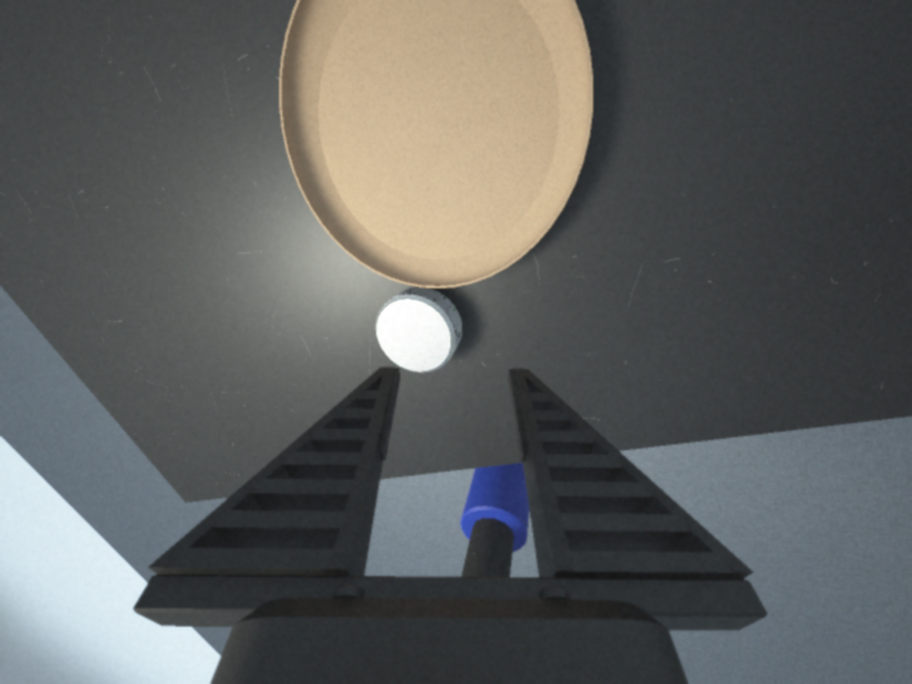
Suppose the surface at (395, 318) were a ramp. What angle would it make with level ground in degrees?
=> 0
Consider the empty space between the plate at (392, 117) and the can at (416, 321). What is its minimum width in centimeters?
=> 0.8
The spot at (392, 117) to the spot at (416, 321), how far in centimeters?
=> 17.5
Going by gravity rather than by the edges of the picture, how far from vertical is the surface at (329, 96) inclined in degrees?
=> 90
